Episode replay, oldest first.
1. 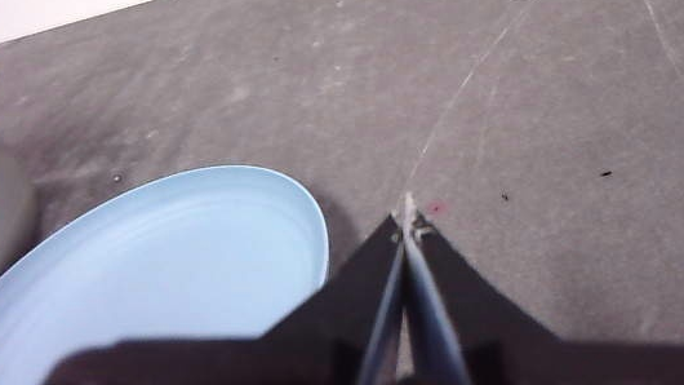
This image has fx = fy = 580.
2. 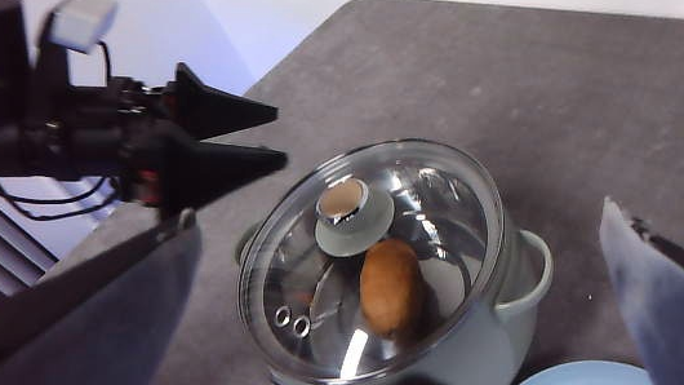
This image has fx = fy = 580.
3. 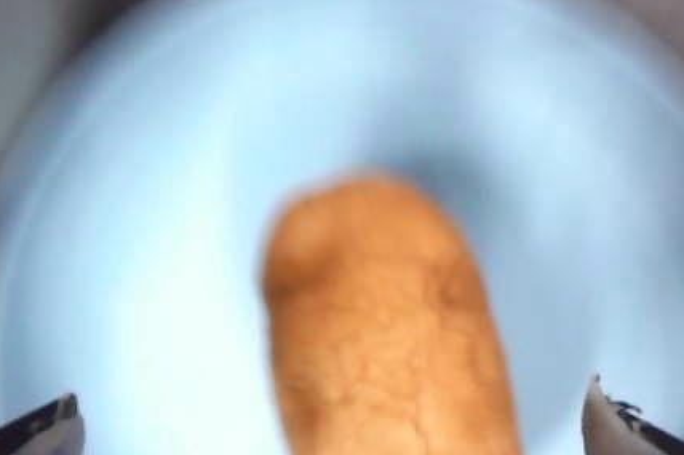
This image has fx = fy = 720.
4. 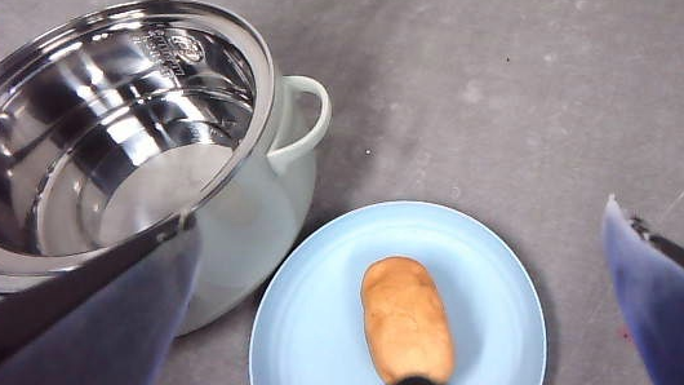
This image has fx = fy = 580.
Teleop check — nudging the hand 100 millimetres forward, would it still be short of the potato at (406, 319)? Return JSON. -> {"result": true}
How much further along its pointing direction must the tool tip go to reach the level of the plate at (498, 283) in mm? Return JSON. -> {"result_mm": 237}
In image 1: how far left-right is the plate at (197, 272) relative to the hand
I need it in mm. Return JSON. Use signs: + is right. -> {"right_mm": -113}
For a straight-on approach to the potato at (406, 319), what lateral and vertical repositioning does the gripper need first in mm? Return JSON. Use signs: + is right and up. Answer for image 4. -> {"right_mm": 1, "up_mm": -181}
